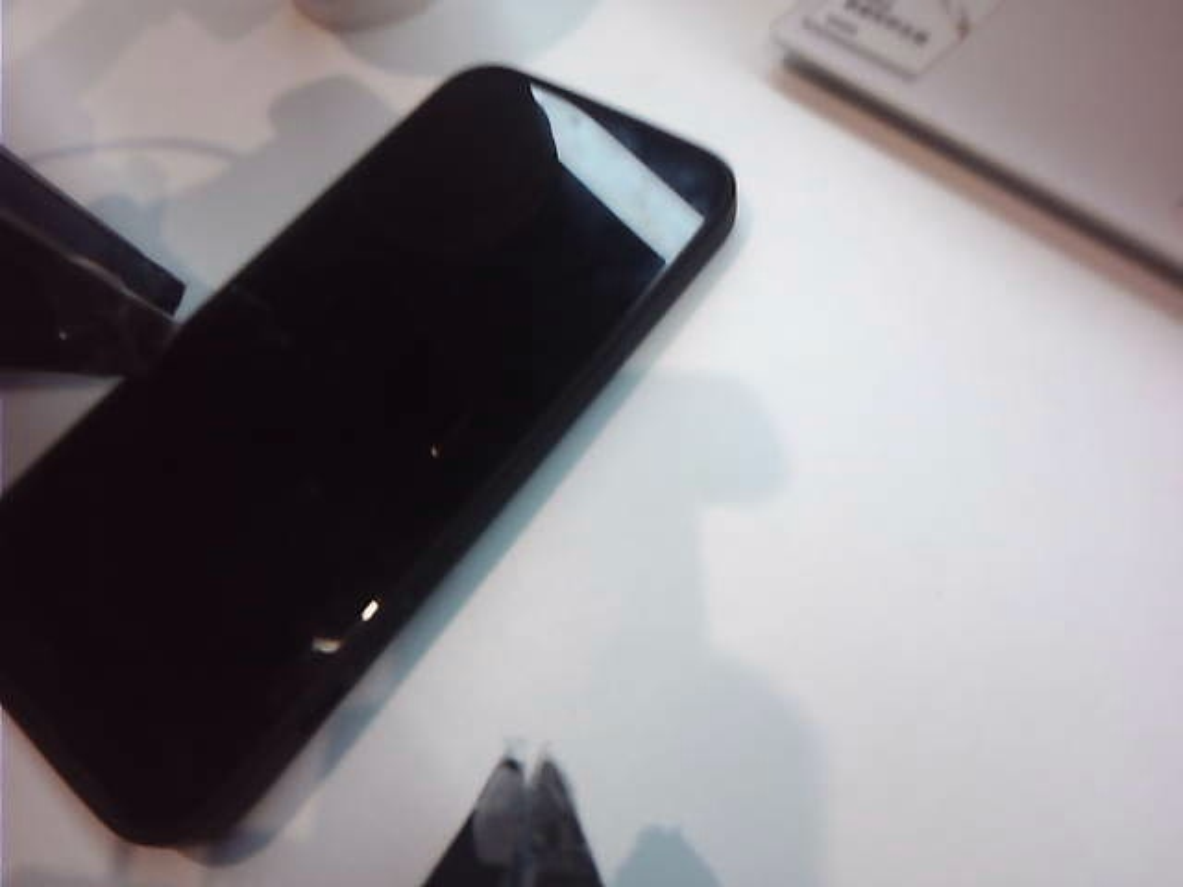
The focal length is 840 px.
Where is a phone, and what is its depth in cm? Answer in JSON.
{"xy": [353, 444], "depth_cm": 15.5}
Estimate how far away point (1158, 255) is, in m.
0.153
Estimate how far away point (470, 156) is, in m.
0.185
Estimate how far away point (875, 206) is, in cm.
17.3
